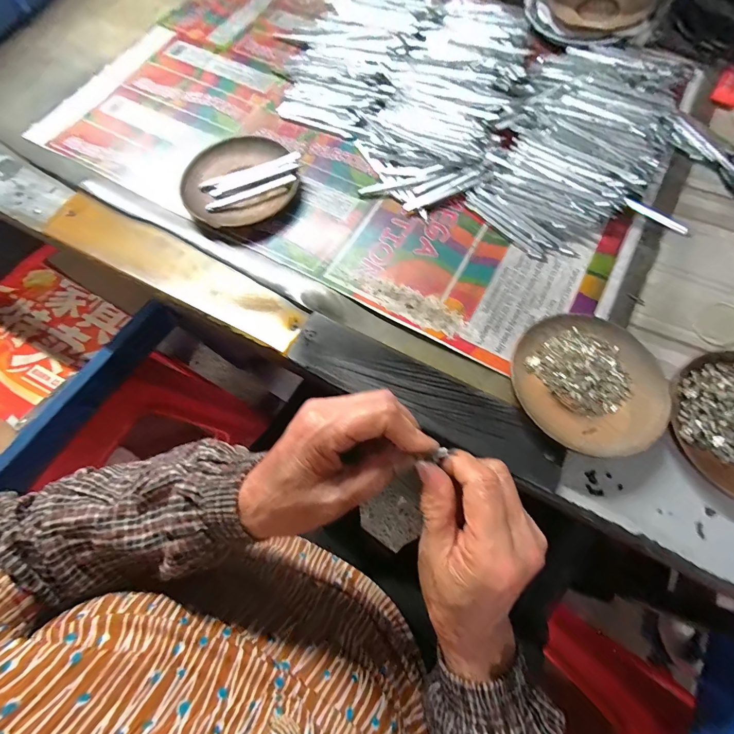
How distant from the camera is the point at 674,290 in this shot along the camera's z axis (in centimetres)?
32.7

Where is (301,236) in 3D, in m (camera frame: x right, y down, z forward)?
(-0.065, -0.129, 0.359)

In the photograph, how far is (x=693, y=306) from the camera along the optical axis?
0.320 meters

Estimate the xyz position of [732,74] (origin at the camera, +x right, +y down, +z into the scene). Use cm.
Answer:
(40.6, -32.5, 40.6)

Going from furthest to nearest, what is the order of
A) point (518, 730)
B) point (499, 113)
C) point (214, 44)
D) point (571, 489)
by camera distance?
point (214, 44)
point (499, 113)
point (571, 489)
point (518, 730)

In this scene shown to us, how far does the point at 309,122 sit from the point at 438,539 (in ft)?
1.428

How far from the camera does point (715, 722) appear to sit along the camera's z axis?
31.9 centimetres

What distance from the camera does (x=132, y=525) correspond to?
0.239 m

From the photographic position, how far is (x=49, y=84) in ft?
1.458

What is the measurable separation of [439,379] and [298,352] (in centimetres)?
11.8

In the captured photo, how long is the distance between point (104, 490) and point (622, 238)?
48.1cm

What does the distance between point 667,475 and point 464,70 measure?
413mm

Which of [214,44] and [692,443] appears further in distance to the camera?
[214,44]

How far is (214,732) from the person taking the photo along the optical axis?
0.180 meters

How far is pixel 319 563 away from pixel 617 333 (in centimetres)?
33.2

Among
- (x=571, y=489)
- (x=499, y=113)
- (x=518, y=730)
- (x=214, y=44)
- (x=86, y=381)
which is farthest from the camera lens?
(x=214, y=44)

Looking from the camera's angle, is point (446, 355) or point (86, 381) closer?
point (446, 355)

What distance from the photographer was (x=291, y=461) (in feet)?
0.661

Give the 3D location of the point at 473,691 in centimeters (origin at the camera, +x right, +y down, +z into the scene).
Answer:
(6.1, 18.5, 20.8)

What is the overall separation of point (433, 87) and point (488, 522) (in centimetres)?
41.3

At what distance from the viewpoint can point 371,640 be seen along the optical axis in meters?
0.299

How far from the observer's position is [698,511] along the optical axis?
0.870 feet

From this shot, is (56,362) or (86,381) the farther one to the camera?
(56,362)
